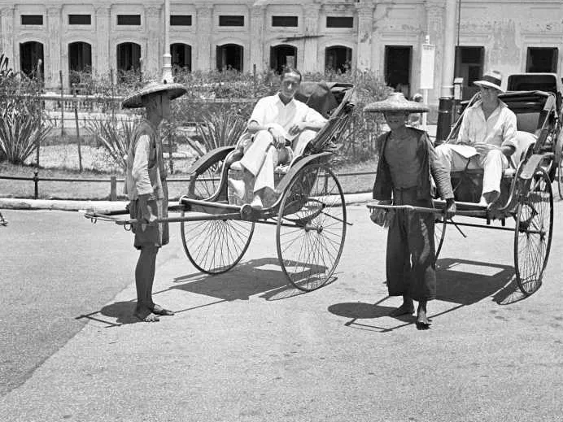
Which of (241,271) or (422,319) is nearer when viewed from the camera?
(422,319)

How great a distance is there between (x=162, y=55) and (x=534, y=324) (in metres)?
33.5

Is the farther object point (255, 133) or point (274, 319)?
point (255, 133)

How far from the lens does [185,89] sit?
7.02 metres

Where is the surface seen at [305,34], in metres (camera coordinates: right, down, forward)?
(1.02, -7.50, 36.88)

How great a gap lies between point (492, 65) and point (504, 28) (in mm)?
1491

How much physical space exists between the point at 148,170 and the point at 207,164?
4.82ft

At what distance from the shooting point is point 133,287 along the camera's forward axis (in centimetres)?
797

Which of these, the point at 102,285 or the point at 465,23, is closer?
the point at 102,285

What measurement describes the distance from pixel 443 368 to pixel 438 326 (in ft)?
3.47

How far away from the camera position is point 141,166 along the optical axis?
22.2 feet

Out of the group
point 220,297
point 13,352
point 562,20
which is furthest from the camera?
point 562,20

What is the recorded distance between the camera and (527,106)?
398 inches

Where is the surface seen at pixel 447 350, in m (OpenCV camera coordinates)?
(1.19, 1.00, 6.21)

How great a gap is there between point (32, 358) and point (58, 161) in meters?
11.3

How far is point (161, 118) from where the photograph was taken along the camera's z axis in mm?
7047

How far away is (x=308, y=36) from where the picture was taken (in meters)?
36.9

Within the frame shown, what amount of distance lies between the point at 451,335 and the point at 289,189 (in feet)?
6.71

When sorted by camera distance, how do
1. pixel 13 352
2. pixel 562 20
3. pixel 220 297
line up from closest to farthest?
pixel 13 352 → pixel 220 297 → pixel 562 20

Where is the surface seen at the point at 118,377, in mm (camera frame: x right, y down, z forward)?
(-1044, 1068, 5575)

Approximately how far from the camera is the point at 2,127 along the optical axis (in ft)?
51.4

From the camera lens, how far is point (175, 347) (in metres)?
6.24

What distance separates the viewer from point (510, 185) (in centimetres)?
778
